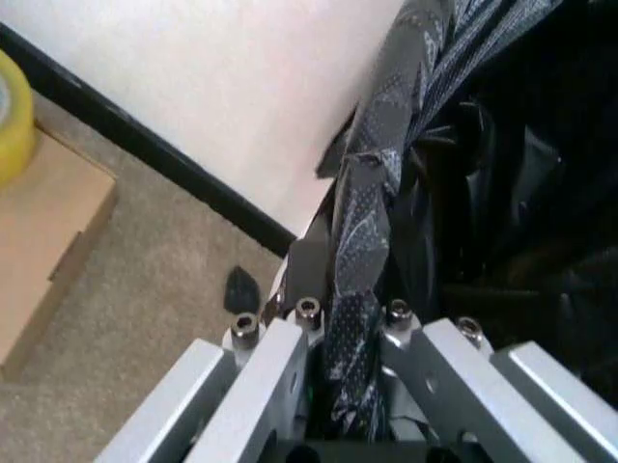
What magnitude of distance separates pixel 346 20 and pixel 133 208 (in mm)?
336

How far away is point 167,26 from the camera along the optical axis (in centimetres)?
34.6

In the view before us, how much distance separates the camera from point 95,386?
34.3 centimetres

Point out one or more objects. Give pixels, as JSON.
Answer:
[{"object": "garbage bag", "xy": [363, 242]}]

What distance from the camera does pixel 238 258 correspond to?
0.513 metres

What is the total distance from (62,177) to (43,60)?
5.34 inches

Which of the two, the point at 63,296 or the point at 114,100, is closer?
the point at 63,296

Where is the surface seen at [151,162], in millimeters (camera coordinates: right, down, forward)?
(-232, -80, 466)

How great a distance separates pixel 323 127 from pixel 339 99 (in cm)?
3.6

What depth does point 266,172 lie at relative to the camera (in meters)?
0.451

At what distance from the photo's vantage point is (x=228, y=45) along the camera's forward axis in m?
0.350

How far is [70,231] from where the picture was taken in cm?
33.4

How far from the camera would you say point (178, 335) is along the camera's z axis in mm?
415

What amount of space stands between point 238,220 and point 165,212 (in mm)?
112

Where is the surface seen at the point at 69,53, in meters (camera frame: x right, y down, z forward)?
(-0.293, -0.167, 0.382)

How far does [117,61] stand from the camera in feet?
1.246

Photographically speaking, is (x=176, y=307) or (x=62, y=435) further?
(x=176, y=307)
